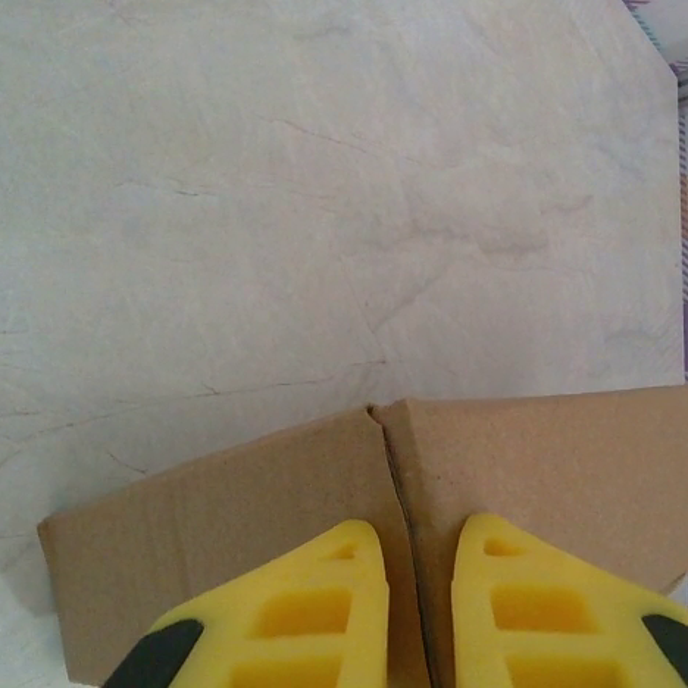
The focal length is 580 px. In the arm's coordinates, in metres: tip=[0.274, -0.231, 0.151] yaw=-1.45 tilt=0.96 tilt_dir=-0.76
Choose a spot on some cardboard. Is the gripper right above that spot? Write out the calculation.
Cardboard: pixel (644, 481)
Where the gripper would land: (417, 555)
Offset right in the picture ≈ 0.078 m
Offset up in the picture ≈ 0.003 m
Picture right, in the arm's axes = (cos(yaw), sin(yaw)) = (cos(-1.45), sin(-1.45)) = (0.121, -0.993)
Picture up, in the arm's axes = (-sin(yaw), cos(yaw)) = (0.993, 0.121)
Move = offset right × picture right + offset up × picture up = 0.078 × (0.121, -0.993) + 0.003 × (0.993, 0.121) = (0.012, -0.077) m
Goal = tip + move = (0.274, -0.231) + (0.012, -0.077) = (0.286, -0.308) m
Distance to move = √(0.012² + (-0.077)²) = 0.078 m
Lined up (within 0.02 m)? 0.078 ≥ 0.02, so no
